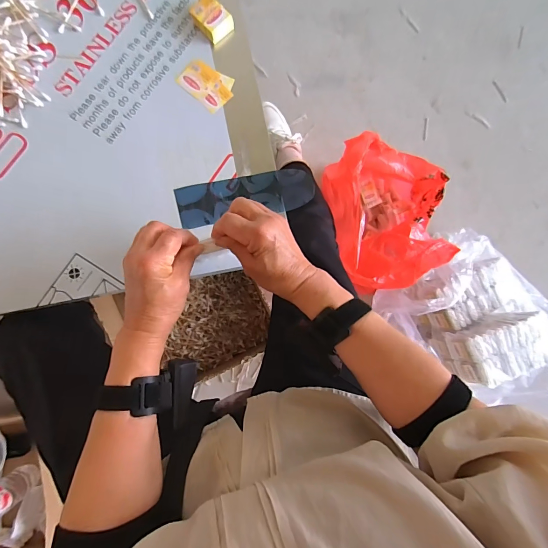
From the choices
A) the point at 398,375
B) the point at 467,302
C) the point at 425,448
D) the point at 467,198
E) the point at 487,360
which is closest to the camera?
the point at 425,448

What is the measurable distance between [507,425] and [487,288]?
675mm

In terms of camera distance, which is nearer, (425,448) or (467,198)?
(425,448)

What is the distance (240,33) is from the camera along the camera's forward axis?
486 mm

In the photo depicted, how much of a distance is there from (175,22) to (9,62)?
225 mm

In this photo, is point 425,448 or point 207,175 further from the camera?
point 207,175

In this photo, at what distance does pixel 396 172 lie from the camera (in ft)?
2.566

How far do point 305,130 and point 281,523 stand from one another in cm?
95.5

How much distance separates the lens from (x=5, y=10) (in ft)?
1.460

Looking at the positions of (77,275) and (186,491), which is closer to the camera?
(186,491)

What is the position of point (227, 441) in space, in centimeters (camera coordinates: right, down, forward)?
(-4.6, 16.7, 33.0)

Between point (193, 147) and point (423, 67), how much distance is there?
3.003 feet

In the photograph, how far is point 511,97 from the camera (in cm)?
108.2

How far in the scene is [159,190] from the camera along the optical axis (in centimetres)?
46.2

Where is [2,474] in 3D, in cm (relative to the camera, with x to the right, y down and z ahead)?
(-61.6, 45.4, 75.2)

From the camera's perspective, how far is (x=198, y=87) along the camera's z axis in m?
0.475

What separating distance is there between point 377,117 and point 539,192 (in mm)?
553

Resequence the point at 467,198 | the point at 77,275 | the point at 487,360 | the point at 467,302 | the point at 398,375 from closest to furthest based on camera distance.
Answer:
the point at 398,375 → the point at 77,275 → the point at 487,360 → the point at 467,302 → the point at 467,198

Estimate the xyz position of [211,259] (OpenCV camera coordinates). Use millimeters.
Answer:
(-85, -19, 451)

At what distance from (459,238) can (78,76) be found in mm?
927

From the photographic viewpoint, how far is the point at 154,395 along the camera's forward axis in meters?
0.324

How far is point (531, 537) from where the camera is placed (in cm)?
18.5

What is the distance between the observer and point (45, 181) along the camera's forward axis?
45.0 centimetres
